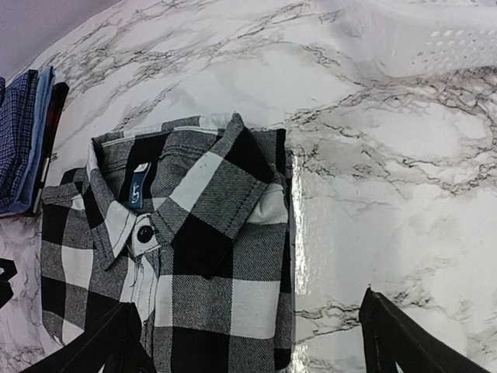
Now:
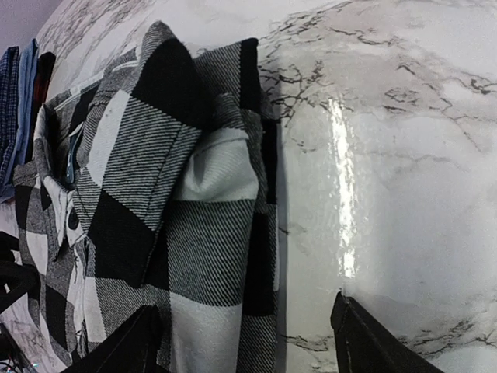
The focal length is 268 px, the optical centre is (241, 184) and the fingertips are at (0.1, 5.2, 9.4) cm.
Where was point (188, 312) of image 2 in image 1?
[248, 288]
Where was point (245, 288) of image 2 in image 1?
[282, 273]
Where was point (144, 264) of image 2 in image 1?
[219, 261]
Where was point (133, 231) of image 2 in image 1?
[213, 239]
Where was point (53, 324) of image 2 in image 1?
[96, 325]
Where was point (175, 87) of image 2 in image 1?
[252, 158]
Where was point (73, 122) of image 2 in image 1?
[130, 160]
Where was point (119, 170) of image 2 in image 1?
[209, 202]
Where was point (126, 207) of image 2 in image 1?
[210, 225]
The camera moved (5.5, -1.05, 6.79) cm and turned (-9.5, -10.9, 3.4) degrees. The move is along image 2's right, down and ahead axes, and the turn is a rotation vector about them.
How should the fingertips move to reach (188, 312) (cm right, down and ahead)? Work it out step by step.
Same point in image 1: (248, 288)
Lens distortion: large, but it has little effect on this depth
Without the rotation = (248, 288) rotated by (9.5, 10.9, -3.4) degrees = (303, 239)
Shift in x = 303 - 188 = 115 px
Pixels from centre = 303 - 241 = 62 px
Depth = (focal length * move right - pixels from centre * move ahead) / shift = (268 * 5.5 - 62 * 6.79) / 115 = (1474 - 420.98) / 115 = 1053.02 / 115 = 9.2 cm
Right of the camera ~ -2.0 cm
Down from the camera ~ 4.8 cm
From the fingertips = (right, down, depth) - fingertips = (-2.0, 4.8, 9.2) - (0.1, 5.2, 9.4) = (-2.1, -0.4, -0.2) cm
Between the fingers? maybe
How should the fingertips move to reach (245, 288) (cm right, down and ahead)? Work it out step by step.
Same point in image 1: (282, 273)
Lens distortion: small
Without the rotation = (282, 273) rotated by (9.5, 10.9, -3.4) degrees = (338, 225)
Shift in x = 338 - 245 = 93 px
Pixels from centre = 338 - 241 = 97 px
Depth = (focal length * move right - pixels from centre * move ahead) / shift = (268 * 5.5 - 97 * 6.79) / 93 = (1474 - 658.63) / 93 = 815.37 / 93 = 8.8 cm
Right of the camera ~ 0.1 cm
Down from the camera ~ 3.6 cm
From the fingertips = (right, down, depth) - fingertips = (0.1, 3.6, 8.8) - (0.1, 5.2, 9.4) = (0.0, -1.6, -0.6) cm
Between the fingers? maybe
